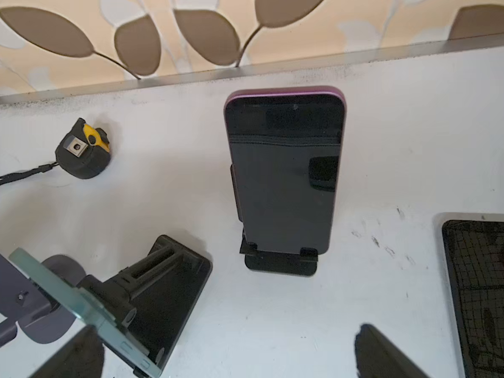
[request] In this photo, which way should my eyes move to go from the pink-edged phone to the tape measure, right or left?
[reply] left
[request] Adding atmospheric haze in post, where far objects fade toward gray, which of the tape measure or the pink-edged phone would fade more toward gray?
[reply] the tape measure
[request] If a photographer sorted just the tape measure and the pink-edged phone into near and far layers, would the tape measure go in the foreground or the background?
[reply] the background
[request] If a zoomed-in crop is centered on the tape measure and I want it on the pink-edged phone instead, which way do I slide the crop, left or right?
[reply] right
